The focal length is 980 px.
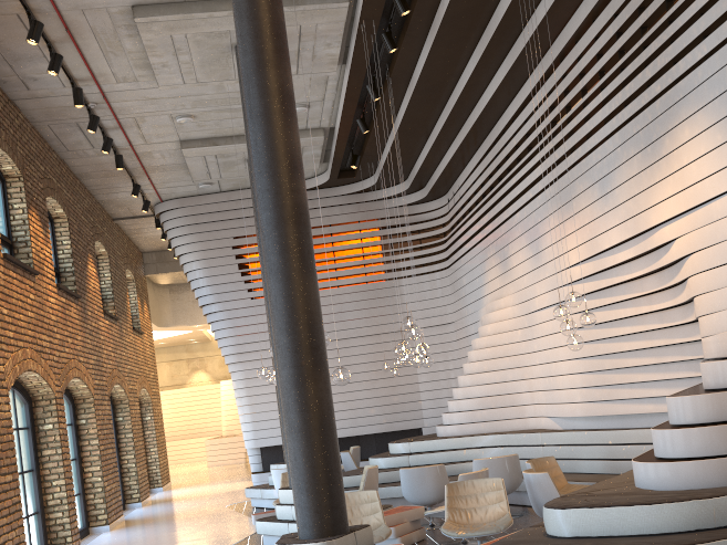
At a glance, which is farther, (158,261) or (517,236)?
(158,261)

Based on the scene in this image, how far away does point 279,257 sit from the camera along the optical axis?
7.09 meters

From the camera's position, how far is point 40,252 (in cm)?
1382

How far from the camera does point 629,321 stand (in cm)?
1050

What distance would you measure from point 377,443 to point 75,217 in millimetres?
7476

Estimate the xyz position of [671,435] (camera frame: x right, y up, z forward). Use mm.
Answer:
(1805, -952, 5601)

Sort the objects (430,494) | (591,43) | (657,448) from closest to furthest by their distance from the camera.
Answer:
(657,448) → (591,43) → (430,494)

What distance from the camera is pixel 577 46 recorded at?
1077cm

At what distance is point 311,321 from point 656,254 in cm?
384

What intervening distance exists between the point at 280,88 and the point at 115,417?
14.2 meters

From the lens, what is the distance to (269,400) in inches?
786

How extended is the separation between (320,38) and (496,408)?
579 centimetres

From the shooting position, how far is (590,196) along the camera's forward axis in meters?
10.5

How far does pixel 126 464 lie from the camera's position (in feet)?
65.2

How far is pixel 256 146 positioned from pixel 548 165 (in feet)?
18.3

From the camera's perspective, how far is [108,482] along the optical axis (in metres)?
16.5

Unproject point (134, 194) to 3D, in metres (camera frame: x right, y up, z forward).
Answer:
(-4.13, 1.40, 18.00)

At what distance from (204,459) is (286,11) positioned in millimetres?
28254

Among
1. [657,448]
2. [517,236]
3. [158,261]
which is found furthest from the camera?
[158,261]

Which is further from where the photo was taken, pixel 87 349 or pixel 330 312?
pixel 330 312

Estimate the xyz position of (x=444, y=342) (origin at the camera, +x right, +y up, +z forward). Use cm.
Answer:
(160, -138, 1918)

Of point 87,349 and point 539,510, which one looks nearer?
point 539,510

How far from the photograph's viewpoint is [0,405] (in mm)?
10687
